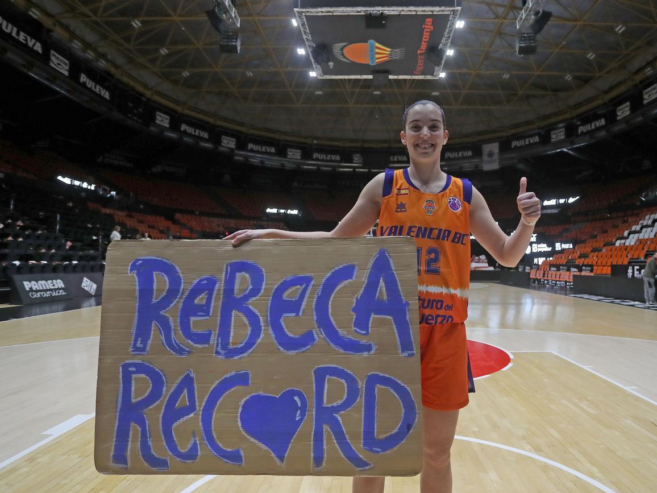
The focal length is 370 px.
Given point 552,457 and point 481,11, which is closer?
point 552,457

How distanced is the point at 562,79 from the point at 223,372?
2090 cm

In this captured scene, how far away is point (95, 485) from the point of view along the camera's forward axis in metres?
1.98

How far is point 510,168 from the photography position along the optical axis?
77.5 ft

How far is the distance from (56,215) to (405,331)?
14115 mm

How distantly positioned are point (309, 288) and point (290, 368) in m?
0.23

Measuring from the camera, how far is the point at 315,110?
2060 centimetres

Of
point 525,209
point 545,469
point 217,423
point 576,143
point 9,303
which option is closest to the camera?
point 217,423

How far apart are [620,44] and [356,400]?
18102 millimetres

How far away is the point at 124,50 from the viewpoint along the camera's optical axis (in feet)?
48.7

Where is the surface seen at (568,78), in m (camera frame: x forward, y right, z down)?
(15.60, 10.10, -7.07)

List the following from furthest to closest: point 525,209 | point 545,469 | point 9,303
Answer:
point 9,303
point 545,469
point 525,209

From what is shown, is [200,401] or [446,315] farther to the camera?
[446,315]

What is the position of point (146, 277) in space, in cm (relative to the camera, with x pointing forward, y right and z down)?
(111, -54, 9)

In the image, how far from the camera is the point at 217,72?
55.2 ft

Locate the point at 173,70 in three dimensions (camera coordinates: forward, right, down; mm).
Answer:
(15422, -6393, -7232)

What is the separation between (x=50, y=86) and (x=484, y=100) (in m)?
18.6

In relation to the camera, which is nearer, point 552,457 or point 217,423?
point 217,423

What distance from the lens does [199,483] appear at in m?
2.03

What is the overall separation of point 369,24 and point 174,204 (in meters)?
16.9

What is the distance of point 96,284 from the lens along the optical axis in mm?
10061

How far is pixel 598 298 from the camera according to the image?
1106 centimetres

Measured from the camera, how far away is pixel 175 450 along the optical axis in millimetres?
1039
